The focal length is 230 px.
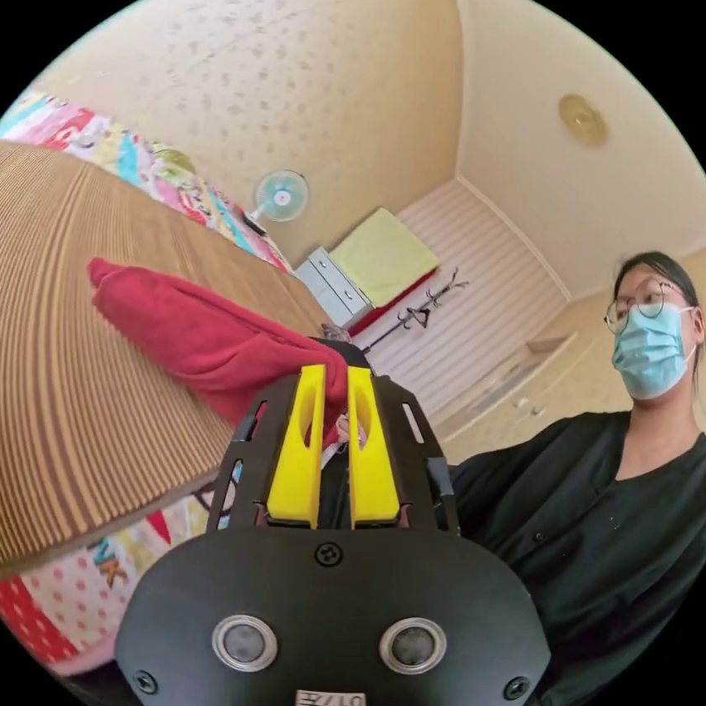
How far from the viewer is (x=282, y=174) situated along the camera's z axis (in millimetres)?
1457

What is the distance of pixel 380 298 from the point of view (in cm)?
298.5

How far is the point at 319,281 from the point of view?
9.567 ft

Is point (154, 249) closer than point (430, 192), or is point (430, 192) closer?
point (154, 249)

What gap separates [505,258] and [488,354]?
4.899 ft

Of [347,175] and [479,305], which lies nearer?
[347,175]

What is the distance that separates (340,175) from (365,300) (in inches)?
58.05

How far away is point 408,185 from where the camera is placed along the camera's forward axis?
2.804 meters

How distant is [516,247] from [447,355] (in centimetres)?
208.0

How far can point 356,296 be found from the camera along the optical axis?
288.2 cm

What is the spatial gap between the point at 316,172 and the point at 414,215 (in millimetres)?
1900

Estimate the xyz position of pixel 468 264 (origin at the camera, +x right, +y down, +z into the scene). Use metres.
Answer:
(1.705, -1.319, 3.110)

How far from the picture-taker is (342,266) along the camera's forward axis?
2.999 m

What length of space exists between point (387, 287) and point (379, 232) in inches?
30.40

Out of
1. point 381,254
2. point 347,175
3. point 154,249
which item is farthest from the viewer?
point 381,254

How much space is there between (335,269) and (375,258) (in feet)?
1.773

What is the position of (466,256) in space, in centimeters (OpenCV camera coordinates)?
(168.1, -145.0, 311.5)

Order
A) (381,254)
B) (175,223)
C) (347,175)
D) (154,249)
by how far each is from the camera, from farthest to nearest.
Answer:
(381,254)
(347,175)
(175,223)
(154,249)

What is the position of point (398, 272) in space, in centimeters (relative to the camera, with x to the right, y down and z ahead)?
(58.7, -103.9, 292.2)

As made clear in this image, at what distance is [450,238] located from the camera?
10.320 feet

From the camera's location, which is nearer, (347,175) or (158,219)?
(158,219)

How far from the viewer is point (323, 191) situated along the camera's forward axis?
215.6 centimetres

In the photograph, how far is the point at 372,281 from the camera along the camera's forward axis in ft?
9.738
